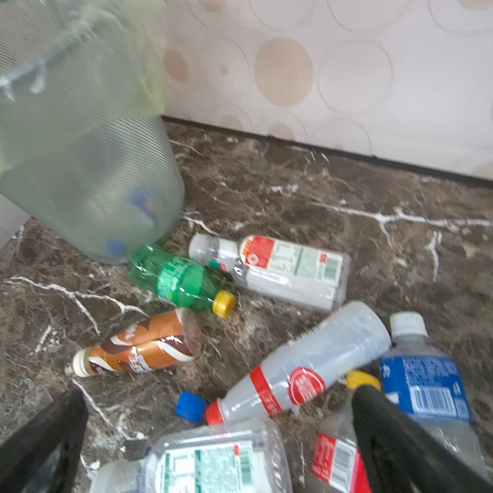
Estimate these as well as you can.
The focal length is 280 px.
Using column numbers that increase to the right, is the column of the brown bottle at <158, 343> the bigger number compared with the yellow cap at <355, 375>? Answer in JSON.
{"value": "no"}
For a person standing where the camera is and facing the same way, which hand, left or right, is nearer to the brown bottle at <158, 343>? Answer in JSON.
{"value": "left"}
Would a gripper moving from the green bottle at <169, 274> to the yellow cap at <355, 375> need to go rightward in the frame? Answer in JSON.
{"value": "yes"}
